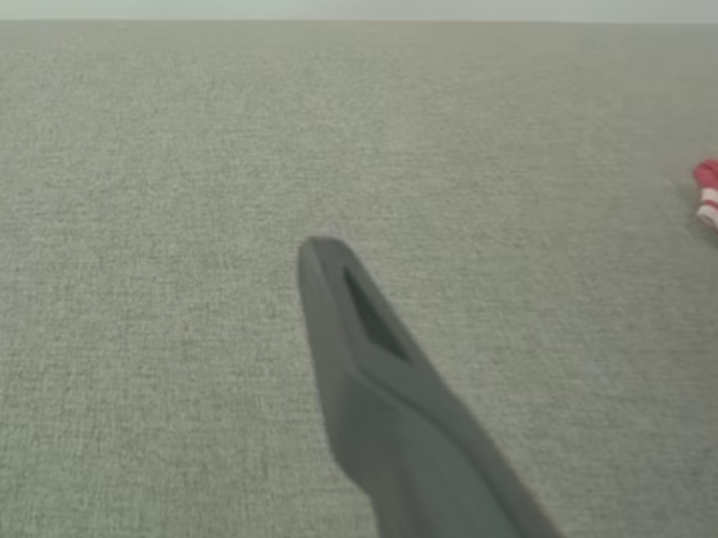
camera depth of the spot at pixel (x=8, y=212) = 262 mm
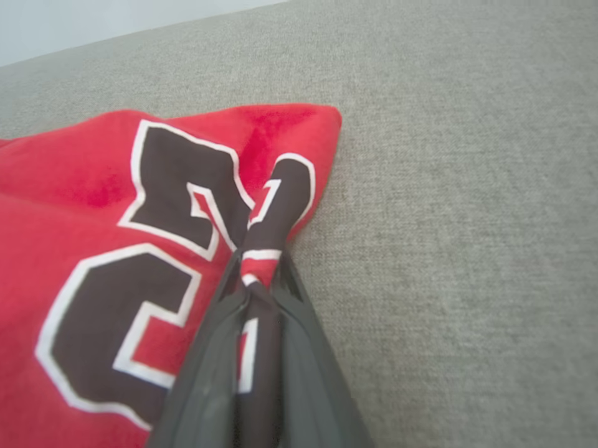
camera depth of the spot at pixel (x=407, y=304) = 88 mm
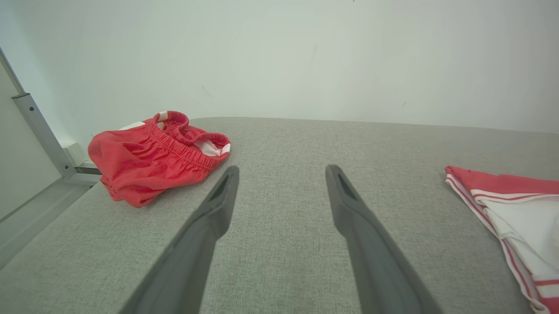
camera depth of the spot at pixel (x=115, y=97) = 680 mm
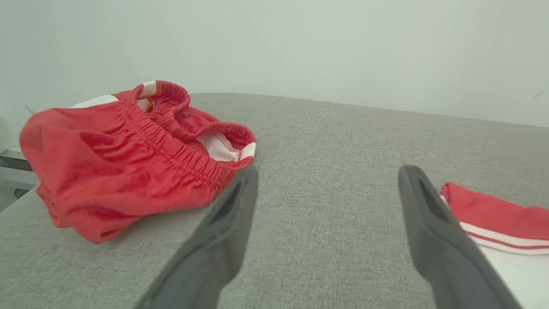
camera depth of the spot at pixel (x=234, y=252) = 89 mm
